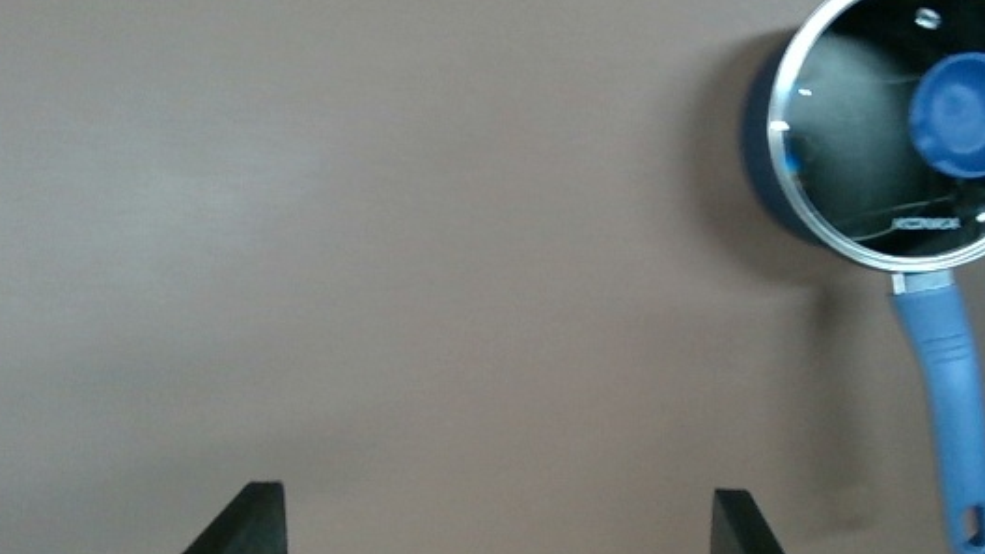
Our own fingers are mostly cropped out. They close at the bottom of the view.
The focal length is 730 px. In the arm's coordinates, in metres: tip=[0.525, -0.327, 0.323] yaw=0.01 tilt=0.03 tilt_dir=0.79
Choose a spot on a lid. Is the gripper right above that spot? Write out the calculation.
Lid: at (922, 107)
Spot straight below the gripper: (520, 315)
Error right in the image ≈ 0.202 m
Error up in the image ≈ 0.119 m
Image right, in the arm's axes = (cos(yaw), sin(yaw)) = (cos(0.01), sin(0.01)) = (1.000, 0.010)
Image up, in the arm's axes = (-sin(yaw), cos(yaw)) = (-0.010, 1.000)
Move = error right × image right + error up × image up = 0.202 × (1.000, 0.010) + 0.119 × (-0.010, 1.000) = (0.201, 0.121) m
Goal = tip + move = (0.525, -0.327) + (0.201, 0.121) = (0.726, -0.206) m
Distance to move = √(0.201² + 0.121²) = 0.235 m
Lined up (within 0.02 m)? 0.235 ≥ 0.02, so no
